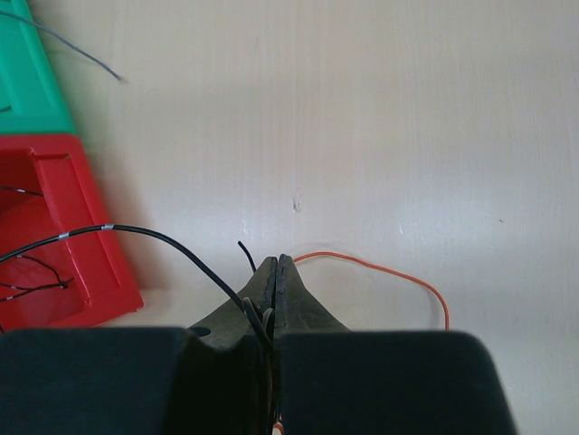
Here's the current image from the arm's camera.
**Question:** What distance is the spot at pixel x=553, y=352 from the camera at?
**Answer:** 0.200 m from the camera.

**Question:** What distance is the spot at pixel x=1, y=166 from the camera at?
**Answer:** 0.212 m from the camera.

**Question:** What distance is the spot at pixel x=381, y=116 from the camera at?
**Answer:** 0.229 m from the camera.

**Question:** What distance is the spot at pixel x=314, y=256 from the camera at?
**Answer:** 0.226 m from the camera.

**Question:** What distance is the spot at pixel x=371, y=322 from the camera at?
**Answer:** 0.216 m from the camera.

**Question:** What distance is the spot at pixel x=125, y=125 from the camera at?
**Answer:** 0.254 m from the camera.

